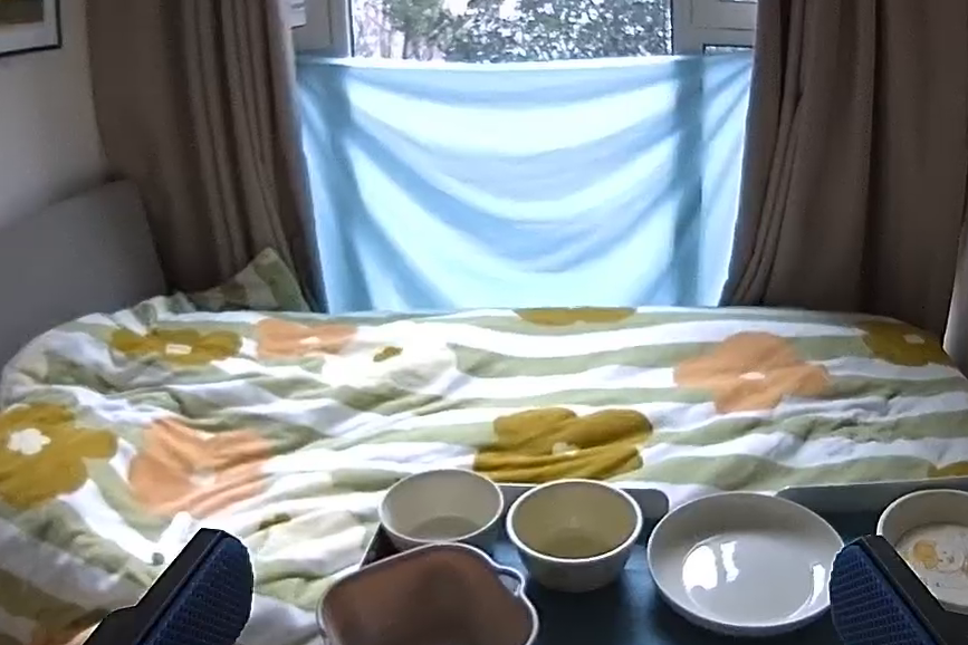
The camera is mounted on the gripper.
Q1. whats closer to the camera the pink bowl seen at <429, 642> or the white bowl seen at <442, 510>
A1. the pink bowl

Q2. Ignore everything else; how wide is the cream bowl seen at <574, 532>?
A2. roughly 0.113 meters

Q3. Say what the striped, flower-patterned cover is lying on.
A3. a bed

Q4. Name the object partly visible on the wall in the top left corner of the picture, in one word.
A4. picture

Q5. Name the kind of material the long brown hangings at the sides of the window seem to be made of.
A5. fabric

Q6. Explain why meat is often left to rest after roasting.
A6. Resting lets the juices settle back into the meat so it stays moist when it is cut.

